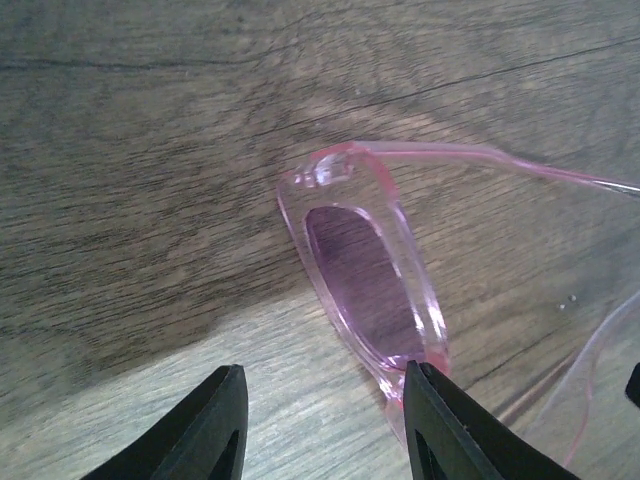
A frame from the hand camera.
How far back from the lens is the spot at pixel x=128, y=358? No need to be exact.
10 cm.

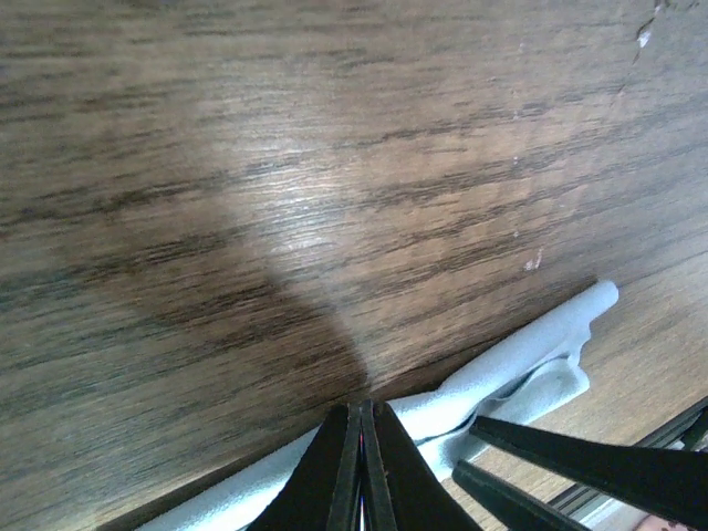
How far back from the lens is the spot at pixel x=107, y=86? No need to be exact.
4 cm.

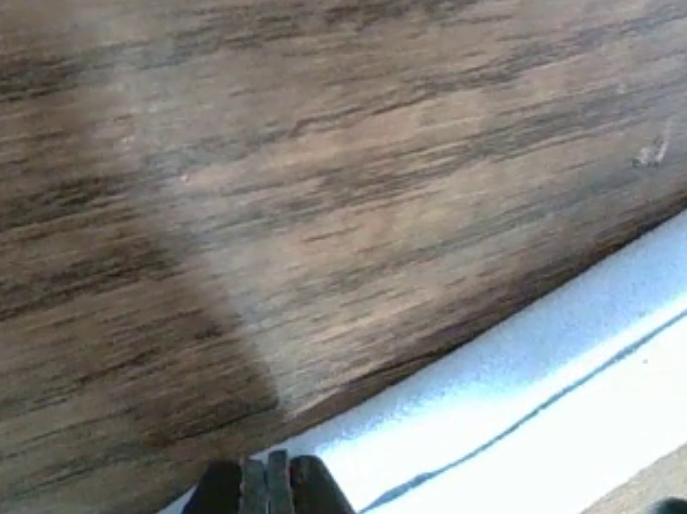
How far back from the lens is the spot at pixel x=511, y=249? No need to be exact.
10 cm.

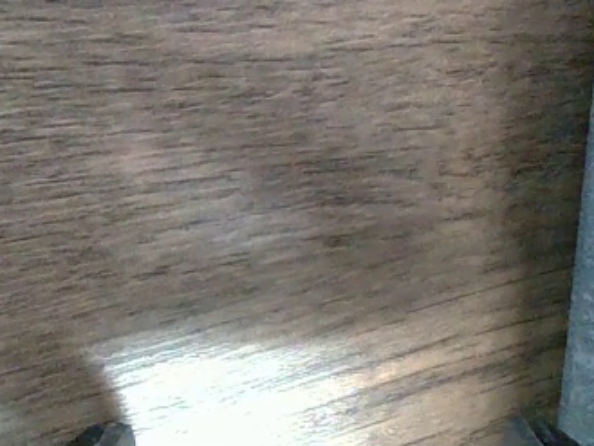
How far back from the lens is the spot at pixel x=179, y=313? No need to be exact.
10 cm.

